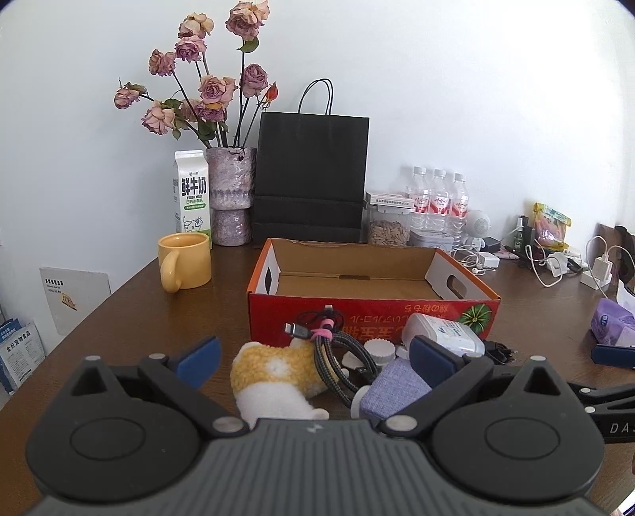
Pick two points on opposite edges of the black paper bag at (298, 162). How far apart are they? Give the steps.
Physical span ~ 24.8 cm
Edges: (256, 160), (365, 167)
Span in the image = sqrt((365 - 256)**2 + (167 - 160)**2) = 109 px
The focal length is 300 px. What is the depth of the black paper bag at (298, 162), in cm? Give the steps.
Depth = focal length * physical span / span in the image = 300 * 24.8 / 109 = 68.3 cm
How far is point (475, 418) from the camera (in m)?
0.06
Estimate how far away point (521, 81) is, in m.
0.64
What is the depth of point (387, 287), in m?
0.53
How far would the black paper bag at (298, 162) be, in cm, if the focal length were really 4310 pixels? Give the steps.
Depth = focal length * physical span / span in the image = 4310 * 24.8 / 109 = 980.6 cm
